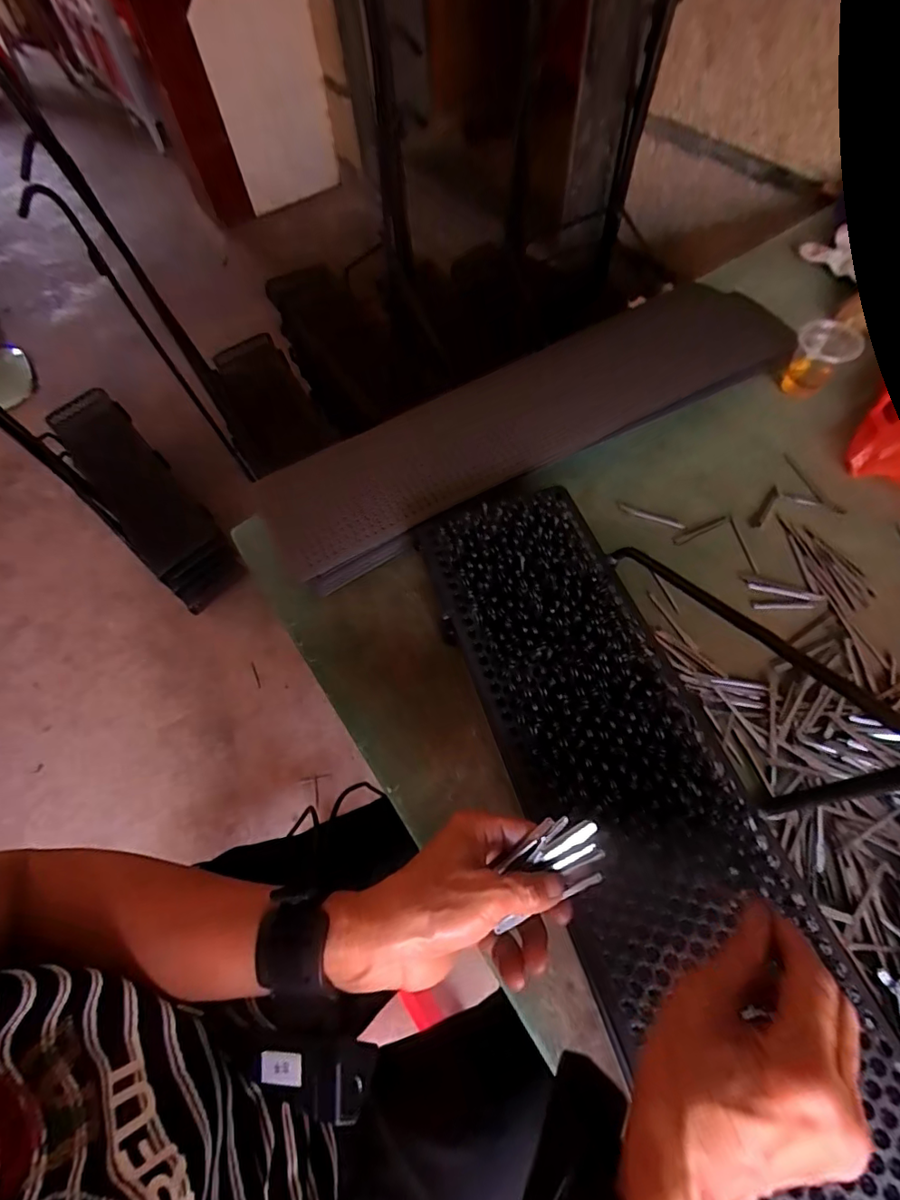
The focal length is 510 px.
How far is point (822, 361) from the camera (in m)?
0.565
